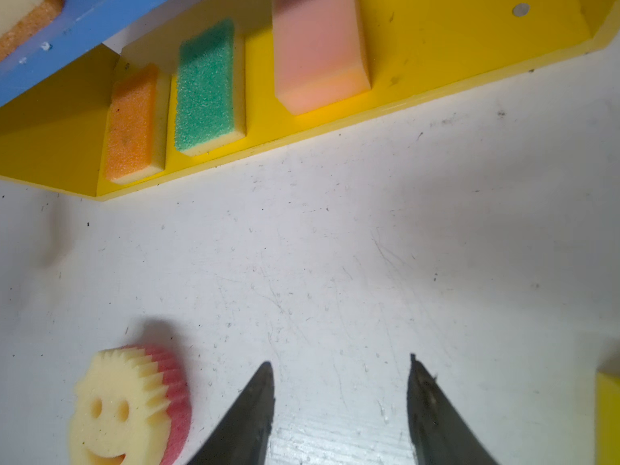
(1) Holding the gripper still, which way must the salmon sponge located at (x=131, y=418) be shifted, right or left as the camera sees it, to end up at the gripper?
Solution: right
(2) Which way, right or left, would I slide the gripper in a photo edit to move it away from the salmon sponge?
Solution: right
